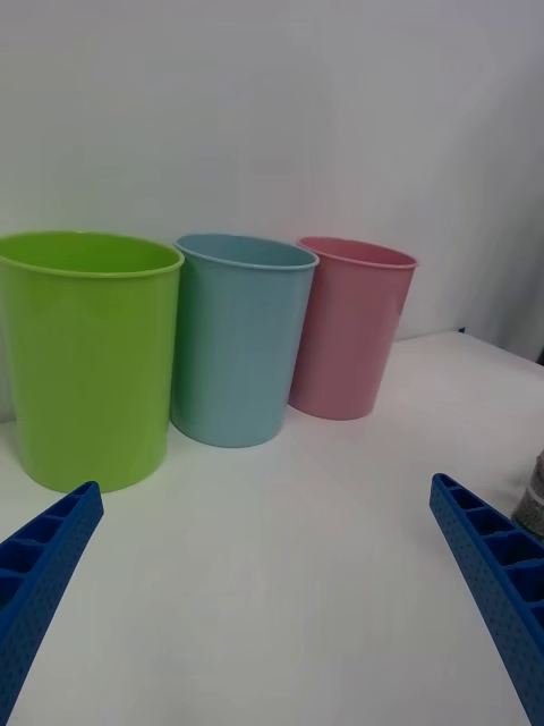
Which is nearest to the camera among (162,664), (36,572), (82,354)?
(36,572)

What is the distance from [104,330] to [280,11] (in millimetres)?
433

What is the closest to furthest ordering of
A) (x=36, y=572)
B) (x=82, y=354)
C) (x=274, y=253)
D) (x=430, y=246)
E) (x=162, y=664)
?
(x=36, y=572)
(x=162, y=664)
(x=82, y=354)
(x=274, y=253)
(x=430, y=246)

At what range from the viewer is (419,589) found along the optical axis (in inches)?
15.00

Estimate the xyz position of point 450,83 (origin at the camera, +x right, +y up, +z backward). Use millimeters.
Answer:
(295, 462, -723)

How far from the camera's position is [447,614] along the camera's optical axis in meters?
0.36

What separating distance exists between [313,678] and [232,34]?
0.62 metres

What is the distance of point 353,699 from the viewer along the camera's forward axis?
294mm

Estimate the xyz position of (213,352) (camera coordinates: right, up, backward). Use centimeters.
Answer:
(-6.1, 1.4, -47.9)

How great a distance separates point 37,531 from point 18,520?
31.4cm

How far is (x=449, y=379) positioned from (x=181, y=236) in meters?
0.53

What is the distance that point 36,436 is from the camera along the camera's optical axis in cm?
41.0

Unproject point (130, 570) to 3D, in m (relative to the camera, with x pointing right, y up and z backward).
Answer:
(-0.114, -0.167, -0.361)

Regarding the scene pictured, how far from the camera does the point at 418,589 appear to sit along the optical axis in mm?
381

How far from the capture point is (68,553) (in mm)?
126

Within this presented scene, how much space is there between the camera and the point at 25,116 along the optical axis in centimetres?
42.1

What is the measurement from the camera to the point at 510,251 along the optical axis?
1.08 metres

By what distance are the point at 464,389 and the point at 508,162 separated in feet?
1.68

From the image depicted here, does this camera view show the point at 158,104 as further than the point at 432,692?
Yes

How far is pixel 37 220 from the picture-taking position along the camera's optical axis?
464 millimetres

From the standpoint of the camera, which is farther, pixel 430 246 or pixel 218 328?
pixel 430 246

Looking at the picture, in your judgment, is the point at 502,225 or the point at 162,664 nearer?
the point at 162,664

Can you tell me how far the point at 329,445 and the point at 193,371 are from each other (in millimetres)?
197
